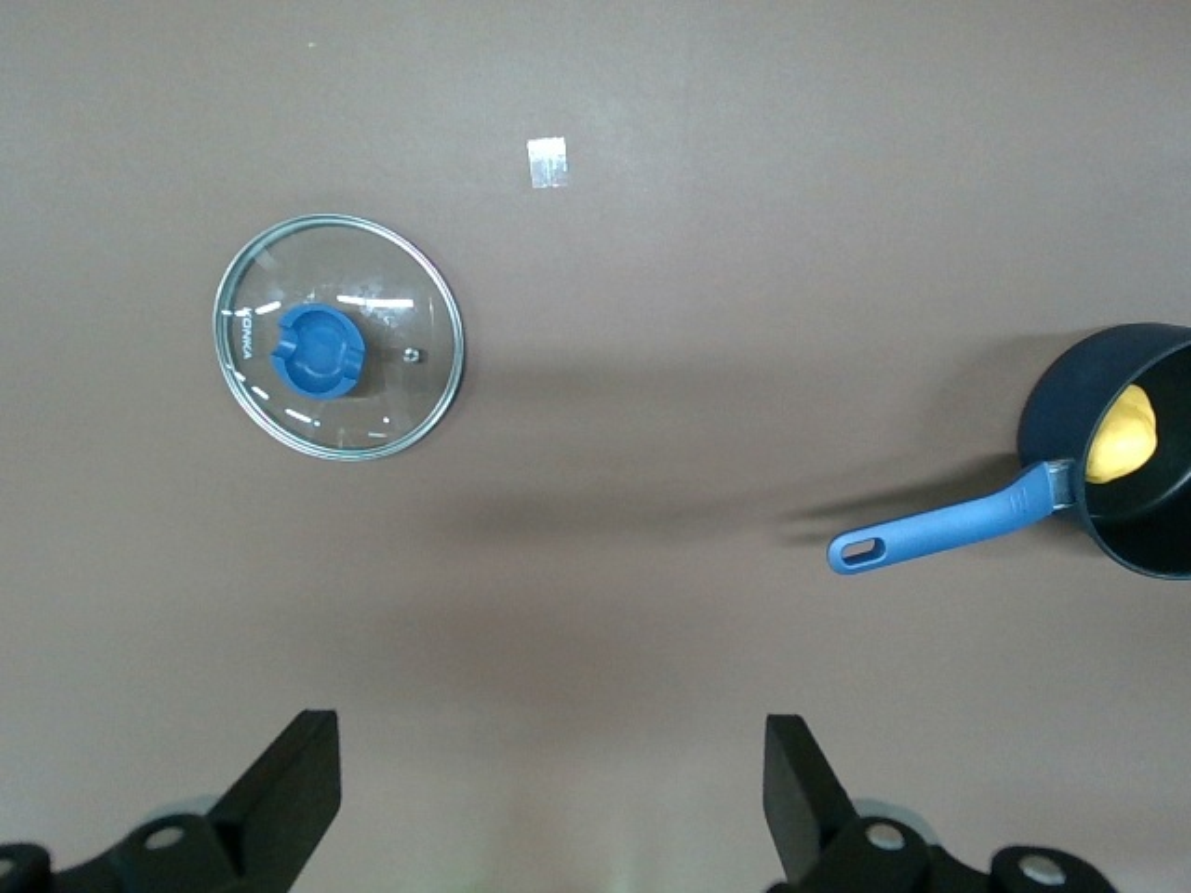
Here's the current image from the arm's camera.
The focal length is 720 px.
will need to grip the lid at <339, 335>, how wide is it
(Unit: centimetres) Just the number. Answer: 16.8
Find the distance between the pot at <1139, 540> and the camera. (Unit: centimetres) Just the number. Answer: 52.9
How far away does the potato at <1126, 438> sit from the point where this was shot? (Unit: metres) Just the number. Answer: 0.499
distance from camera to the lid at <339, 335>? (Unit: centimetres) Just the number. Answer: 45.1
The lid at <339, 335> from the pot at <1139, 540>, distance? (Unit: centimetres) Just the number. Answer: 58.5
